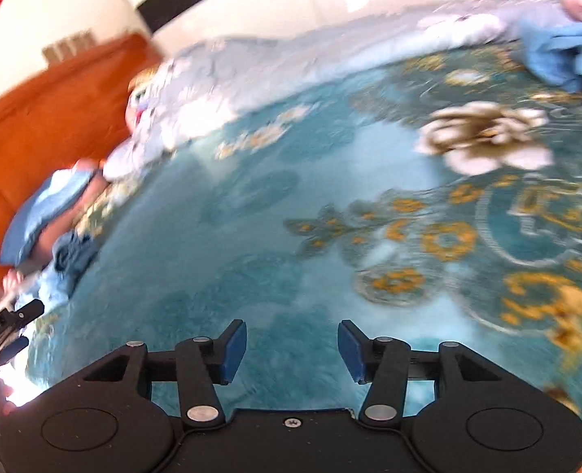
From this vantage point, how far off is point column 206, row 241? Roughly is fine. Close to 34 cm.
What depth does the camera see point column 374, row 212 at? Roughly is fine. Roughly 24 cm.
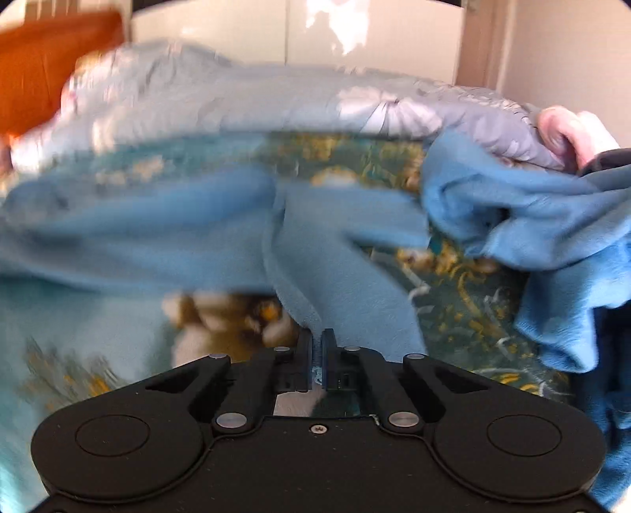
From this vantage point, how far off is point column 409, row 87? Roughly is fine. Close to 63 cm.
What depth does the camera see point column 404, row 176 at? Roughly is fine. Roughly 37 cm.
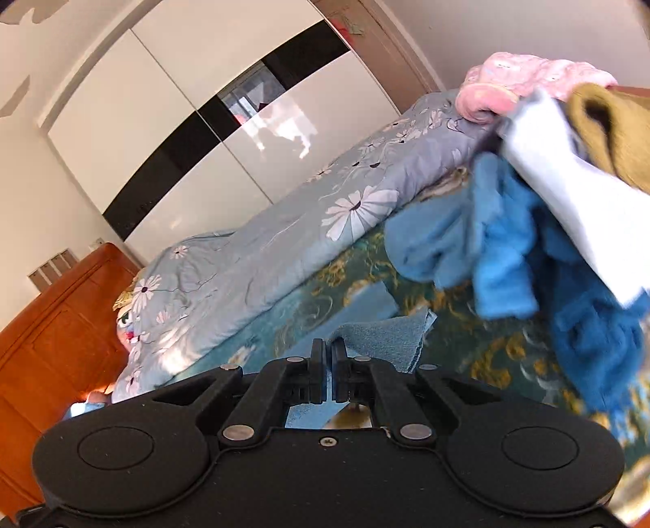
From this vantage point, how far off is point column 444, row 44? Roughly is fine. Close to 208 cm.
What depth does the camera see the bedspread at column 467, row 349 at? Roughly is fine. Roughly 29 cm.
